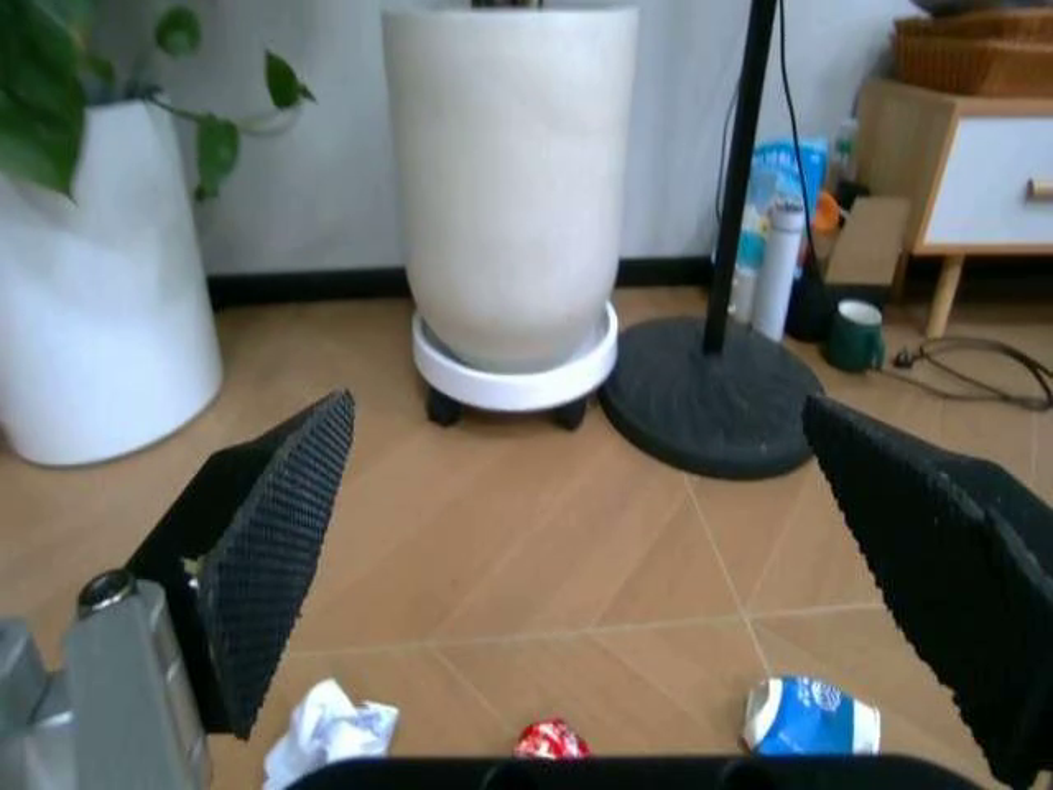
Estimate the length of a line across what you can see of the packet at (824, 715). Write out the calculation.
Actual span ≈ 13.4 cm
Opposite edges: (744, 715), (879, 715)
Span in pixels = 879 − 744 = 135 px
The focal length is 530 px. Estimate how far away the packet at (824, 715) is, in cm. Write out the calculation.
Depth = focal length × actual span / span in pixels = 530 × 13.4 / 135 = 52.6 cm
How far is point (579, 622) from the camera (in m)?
0.657
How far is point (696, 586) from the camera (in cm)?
69.4
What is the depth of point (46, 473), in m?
0.854
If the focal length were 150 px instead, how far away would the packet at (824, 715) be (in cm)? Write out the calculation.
Depth = focal length × actual span / span in pixels = 150 × 13.4 / 135 = 14.9 cm
